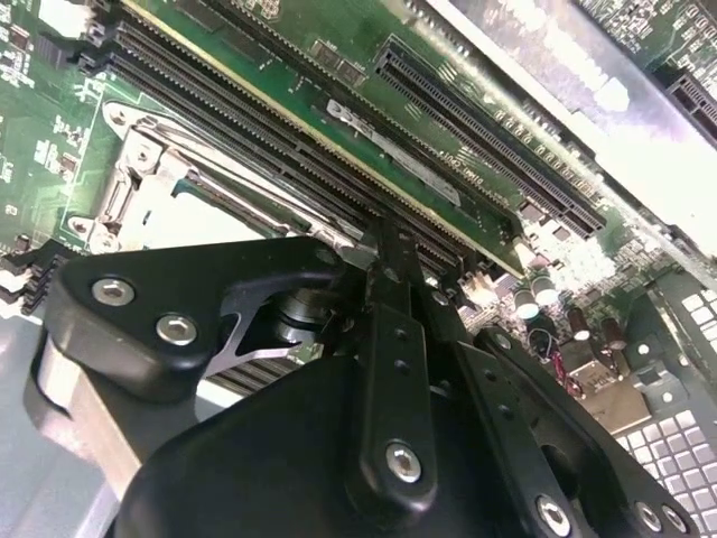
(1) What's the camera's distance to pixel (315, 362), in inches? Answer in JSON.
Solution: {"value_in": 3.4}
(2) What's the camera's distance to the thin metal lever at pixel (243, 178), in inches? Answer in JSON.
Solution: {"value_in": 6.1}
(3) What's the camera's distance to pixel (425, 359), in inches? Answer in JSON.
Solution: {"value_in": 3.6}
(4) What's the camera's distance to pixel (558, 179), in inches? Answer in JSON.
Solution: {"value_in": 5.5}
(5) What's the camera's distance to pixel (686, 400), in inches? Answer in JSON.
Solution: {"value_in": 6.2}
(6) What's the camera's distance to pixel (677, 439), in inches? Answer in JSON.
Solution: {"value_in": 6.0}
